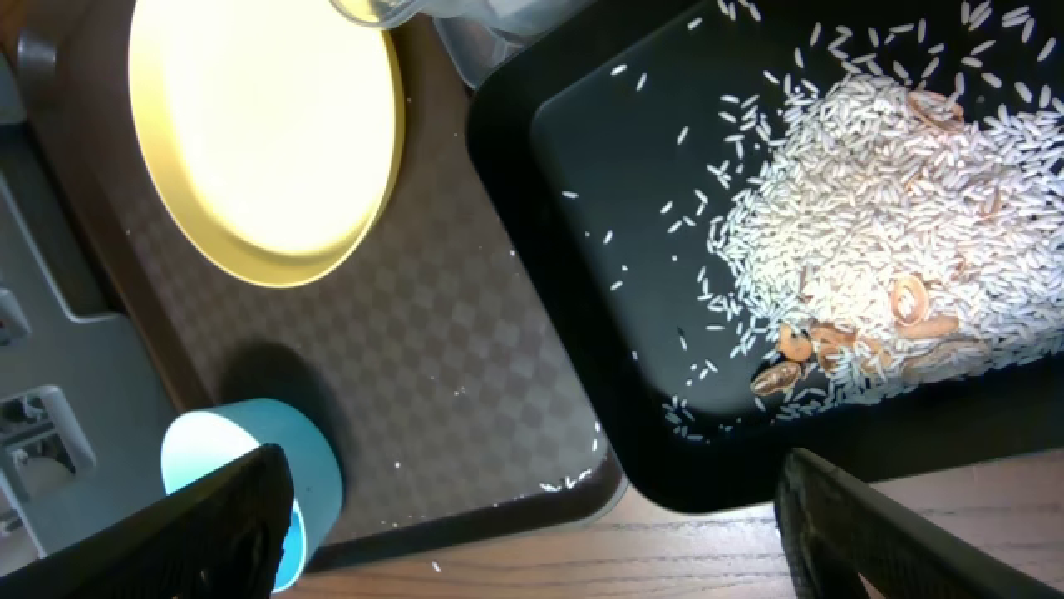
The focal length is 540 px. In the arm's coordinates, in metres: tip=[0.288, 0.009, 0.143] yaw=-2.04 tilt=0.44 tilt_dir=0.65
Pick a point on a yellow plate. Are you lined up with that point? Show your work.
Yellow plate: at (268, 94)
Where the gripper would land: (668, 298)
Offset right in the picture ≈ -0.217 m
Offset up in the picture ≈ 0.093 m
Picture right, in the arm's axes = (cos(yaw), sin(yaw)) = (cos(-2.04), sin(-2.04)) = (-0.452, -0.892)
Picture up, in the arm's axes = (-sin(yaw), cos(yaw)) = (0.892, -0.452)
Move = offset right * picture right + offset up * picture up = -0.217 * (-0.452, -0.892) + 0.093 * (0.892, -0.452) = (0.181, 0.152) m
Goal = tip + move = (0.288, 0.009) + (0.181, 0.152) = (0.469, 0.161) m
Distance to move = sqrt(0.181^2 + 0.152^2) = 0.236 m
Lined up (within 0.02 m)? 0.236 >= 0.02, so no
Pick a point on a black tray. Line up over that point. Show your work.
Black tray: at (571, 132)
Where the gripper would land: (668, 298)
Offset right in the picture ≈ -0.045 m
Offset up in the picture ≈ 0.069 m
Picture right, in the arm's axes = (cos(yaw), sin(yaw)) = (cos(-2.04), sin(-2.04)) = (-0.452, -0.892)
Picture up, in the arm's axes = (-sin(yaw), cos(yaw)) = (0.892, -0.452)
Move = offset right * picture right + offset up * picture up = -0.045 * (-0.452, -0.892) + 0.069 * (0.892, -0.452) = (0.082, 0.009) m
Goal = tip + move = (0.288, 0.009) + (0.082, 0.009) = (0.370, 0.018) m
Distance to move = sqrt(0.082^2 + 0.009^2) = 0.082 m
Lined up already (within 0.02 m)? 0.082 >= 0.02, so no
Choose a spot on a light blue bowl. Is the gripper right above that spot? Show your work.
Light blue bowl: at (216, 433)
Where the gripper would land: (668, 298)
Offset right in the picture ≈ -0.248 m
Offset up in the picture ≈ -0.098 m
Picture right, in the arm's axes = (cos(yaw), sin(yaw)) = (cos(-2.04), sin(-2.04)) = (-0.452, -0.892)
Picture up, in the arm's axes = (-sin(yaw), cos(yaw)) = (0.892, -0.452)
Move = offset right * picture right + offset up * picture up = -0.248 * (-0.452, -0.892) + (-0.098) * (0.892, -0.452) = (0.025, 0.266) m
Goal = tip + move = (0.288, 0.009) + (0.025, 0.266) = (0.313, 0.275) m
Distance to move = sqrt(0.025^2 + 0.266^2) = 0.267 m
Lined up (within 0.02 m)? 0.267 >= 0.02, so no
